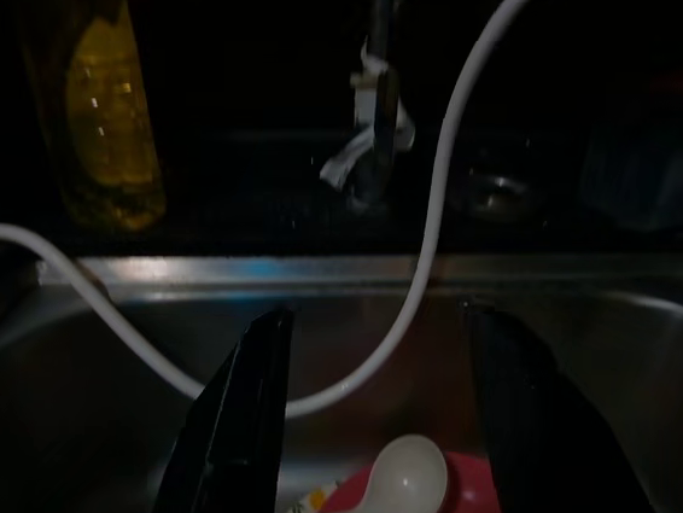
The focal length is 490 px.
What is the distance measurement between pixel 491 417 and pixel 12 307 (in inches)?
13.22

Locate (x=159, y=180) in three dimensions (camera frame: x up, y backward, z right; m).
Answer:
(0.057, -0.364, -0.136)

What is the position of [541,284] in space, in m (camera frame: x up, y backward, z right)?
(-0.020, -0.350, 0.145)

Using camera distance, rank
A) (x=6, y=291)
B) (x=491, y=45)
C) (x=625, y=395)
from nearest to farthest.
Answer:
(x=491, y=45) → (x=6, y=291) → (x=625, y=395)

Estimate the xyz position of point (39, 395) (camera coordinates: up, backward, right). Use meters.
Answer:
(-0.089, -0.313, -0.195)

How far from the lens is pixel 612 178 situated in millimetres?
368

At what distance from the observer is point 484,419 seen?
0.317ft

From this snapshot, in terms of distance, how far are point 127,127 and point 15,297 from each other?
0.138 metres

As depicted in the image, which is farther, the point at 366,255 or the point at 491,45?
the point at 366,255

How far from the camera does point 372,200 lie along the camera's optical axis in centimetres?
37.1

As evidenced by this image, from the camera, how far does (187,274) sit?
1.129 feet

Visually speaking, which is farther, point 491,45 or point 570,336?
point 570,336

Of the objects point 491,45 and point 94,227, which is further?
point 94,227

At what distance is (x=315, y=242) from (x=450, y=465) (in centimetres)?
22.3

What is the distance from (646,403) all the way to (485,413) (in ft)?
1.095

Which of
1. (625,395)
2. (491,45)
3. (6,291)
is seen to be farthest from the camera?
(625,395)

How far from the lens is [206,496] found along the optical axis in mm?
63

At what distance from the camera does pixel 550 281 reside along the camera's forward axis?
351 mm

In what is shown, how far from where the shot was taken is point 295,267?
351mm

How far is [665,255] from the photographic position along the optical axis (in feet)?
1.178

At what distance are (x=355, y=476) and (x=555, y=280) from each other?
22.4cm

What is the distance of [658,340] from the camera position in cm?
33.9

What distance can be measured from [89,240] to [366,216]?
7.96 inches
